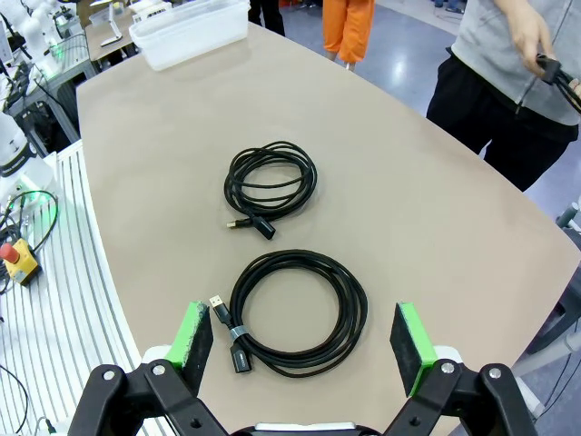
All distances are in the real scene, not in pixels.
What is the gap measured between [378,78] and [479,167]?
2.06 metres

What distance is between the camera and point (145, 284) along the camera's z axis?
412 millimetres

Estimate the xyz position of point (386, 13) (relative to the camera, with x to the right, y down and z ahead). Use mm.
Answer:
(1071, -2412, 3115)

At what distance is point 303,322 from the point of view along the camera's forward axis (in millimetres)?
370

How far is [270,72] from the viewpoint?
70.2cm

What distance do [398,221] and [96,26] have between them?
2573 mm

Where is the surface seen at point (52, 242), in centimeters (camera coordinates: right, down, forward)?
(-58.9, 4.4, 65.9)

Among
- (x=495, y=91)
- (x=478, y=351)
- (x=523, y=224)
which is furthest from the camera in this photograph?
(x=495, y=91)

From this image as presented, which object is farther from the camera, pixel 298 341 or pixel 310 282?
pixel 310 282

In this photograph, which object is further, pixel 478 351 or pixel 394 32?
pixel 394 32

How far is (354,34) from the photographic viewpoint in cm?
167.6

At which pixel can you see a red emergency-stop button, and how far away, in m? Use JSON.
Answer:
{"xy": [14, 256], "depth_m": 0.550}

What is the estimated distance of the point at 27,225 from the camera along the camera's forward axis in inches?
27.61

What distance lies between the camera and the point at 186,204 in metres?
0.49

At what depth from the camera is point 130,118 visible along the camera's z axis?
0.65 metres

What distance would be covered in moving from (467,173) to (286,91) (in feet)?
1.28

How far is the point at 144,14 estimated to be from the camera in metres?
1.55

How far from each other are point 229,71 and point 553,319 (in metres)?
1.40
